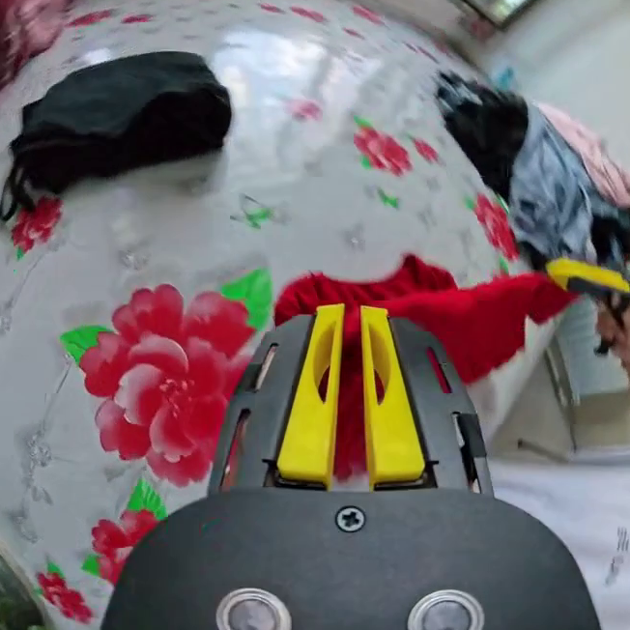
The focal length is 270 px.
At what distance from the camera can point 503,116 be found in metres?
0.54

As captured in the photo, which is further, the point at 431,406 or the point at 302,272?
the point at 302,272

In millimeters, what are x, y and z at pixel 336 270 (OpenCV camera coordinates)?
(26, -56, 335)

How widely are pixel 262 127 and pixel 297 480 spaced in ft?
1.47

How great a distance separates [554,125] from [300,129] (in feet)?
2.81

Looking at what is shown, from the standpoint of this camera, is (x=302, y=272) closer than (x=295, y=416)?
No

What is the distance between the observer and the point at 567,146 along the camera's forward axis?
0.49m

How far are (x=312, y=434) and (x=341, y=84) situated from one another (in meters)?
0.68

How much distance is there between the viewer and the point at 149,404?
22.1cm

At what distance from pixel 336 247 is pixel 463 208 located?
1.160 ft

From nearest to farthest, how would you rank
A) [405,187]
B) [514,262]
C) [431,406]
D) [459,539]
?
[459,539] < [431,406] < [405,187] < [514,262]

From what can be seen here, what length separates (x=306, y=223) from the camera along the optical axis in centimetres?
33.8

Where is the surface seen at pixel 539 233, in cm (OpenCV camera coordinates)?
(56.8, -21.1, 51.7)

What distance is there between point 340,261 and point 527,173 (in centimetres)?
63.0

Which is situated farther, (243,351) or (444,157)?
(444,157)

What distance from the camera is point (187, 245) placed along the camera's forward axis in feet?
0.90

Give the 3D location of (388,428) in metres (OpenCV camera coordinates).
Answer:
(0.020, 0.032, 0.070)

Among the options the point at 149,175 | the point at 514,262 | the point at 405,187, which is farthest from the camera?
the point at 514,262

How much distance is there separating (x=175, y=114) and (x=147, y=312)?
224 mm

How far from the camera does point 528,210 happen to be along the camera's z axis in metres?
0.52

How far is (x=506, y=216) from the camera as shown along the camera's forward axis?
0.57 m

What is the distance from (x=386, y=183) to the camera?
1.380 ft

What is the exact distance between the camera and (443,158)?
0.53 meters
